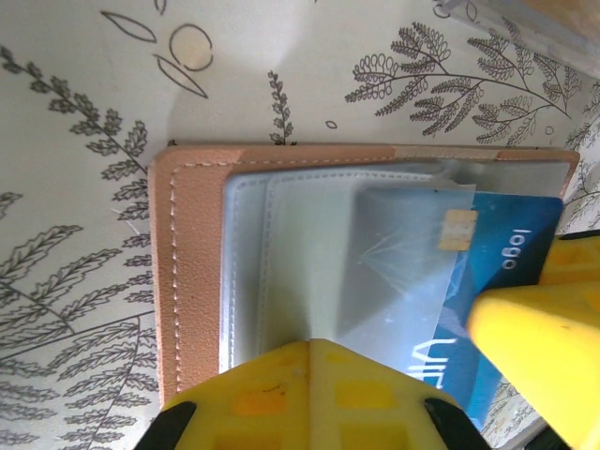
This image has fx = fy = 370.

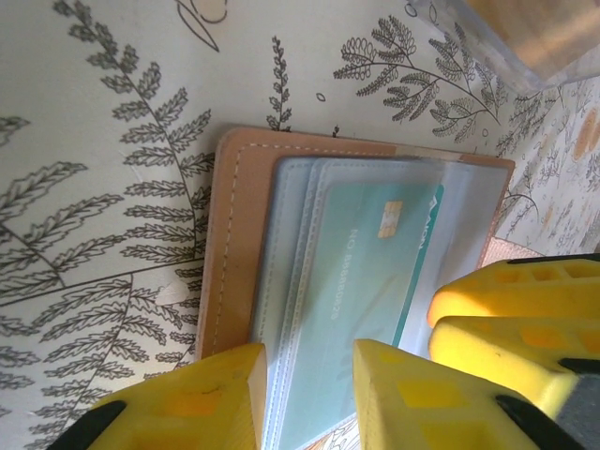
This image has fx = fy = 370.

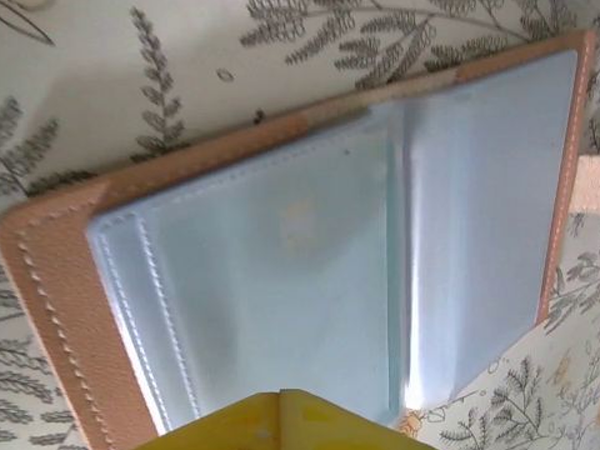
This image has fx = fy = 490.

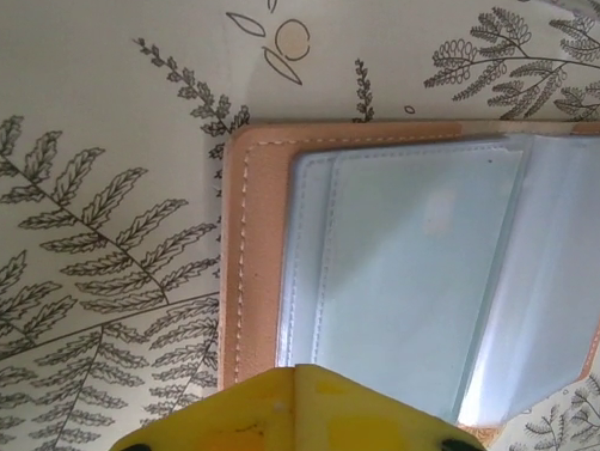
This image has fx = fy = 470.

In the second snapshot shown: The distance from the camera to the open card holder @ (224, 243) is 7.8 cm.
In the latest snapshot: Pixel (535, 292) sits 14.5 cm from the camera.
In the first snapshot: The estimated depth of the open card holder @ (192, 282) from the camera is 7.6 cm.
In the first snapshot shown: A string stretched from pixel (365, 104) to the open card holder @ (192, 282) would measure 5.6 cm.
